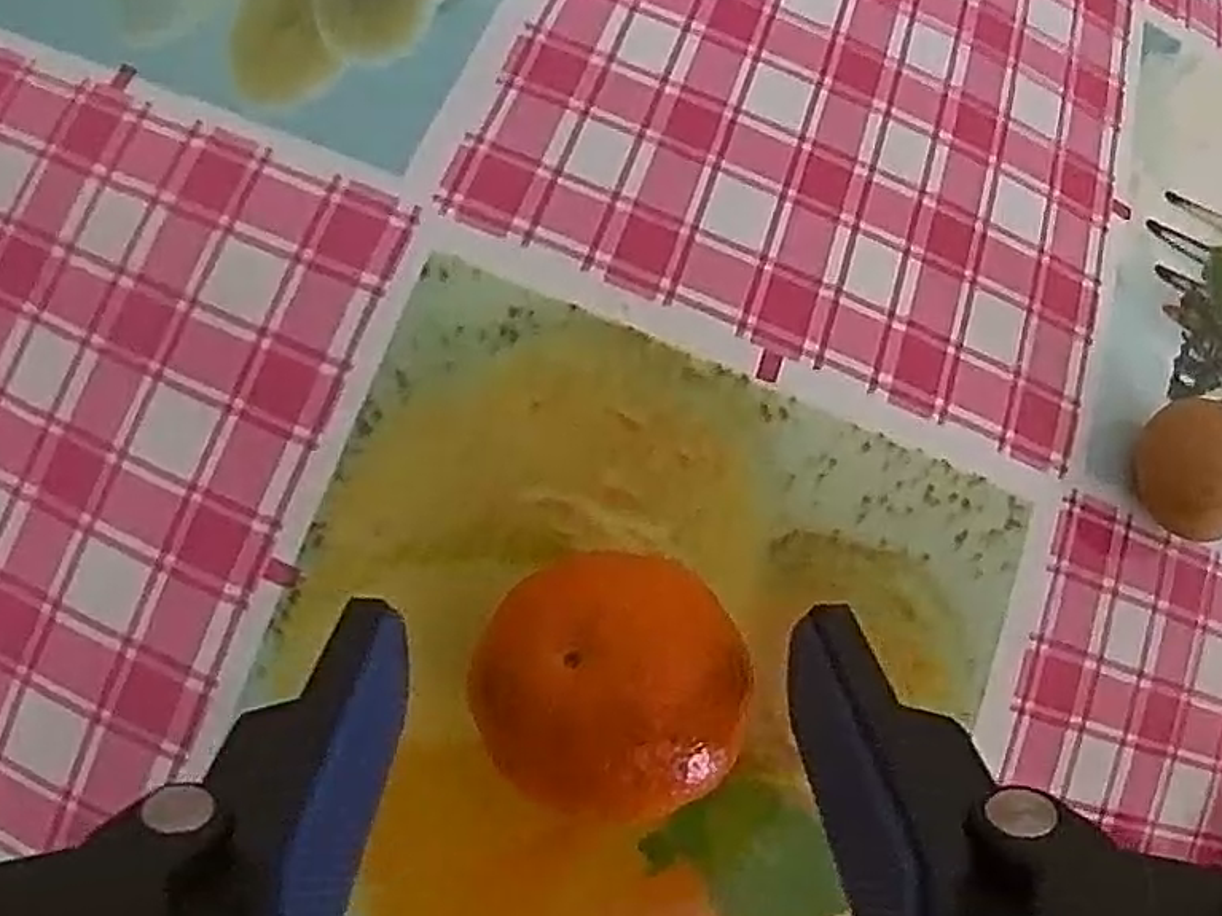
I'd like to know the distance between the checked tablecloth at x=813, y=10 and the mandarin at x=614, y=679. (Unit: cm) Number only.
13.3
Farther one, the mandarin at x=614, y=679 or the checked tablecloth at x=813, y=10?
checked tablecloth
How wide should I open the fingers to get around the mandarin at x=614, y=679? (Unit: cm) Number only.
3.6
